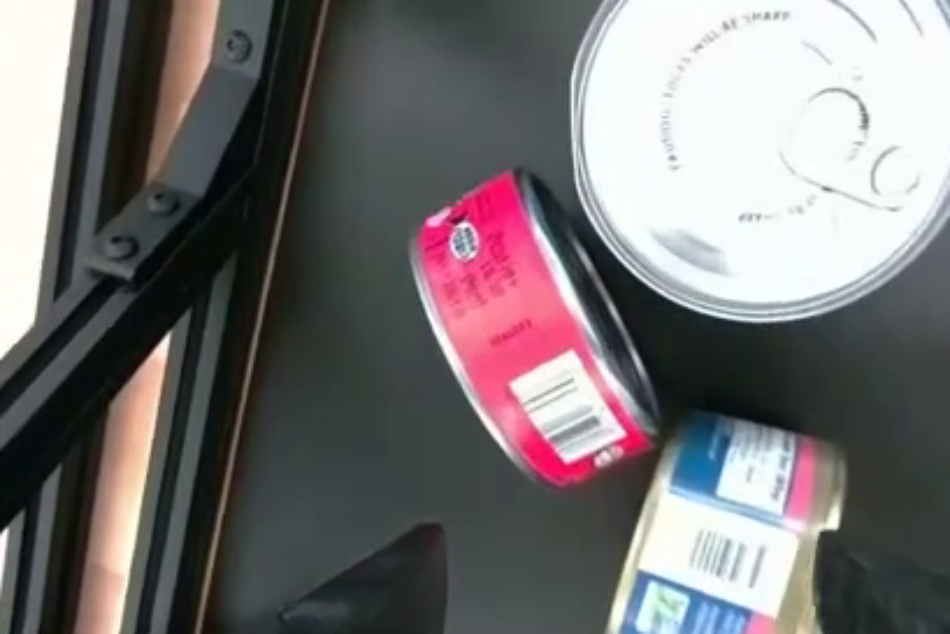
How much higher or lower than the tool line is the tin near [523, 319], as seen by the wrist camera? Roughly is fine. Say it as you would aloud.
up by seventeen millimetres
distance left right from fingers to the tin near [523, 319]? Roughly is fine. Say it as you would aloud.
left by fifteen millimetres
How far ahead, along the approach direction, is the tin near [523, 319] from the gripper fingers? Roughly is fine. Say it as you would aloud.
seventy-seven millimetres
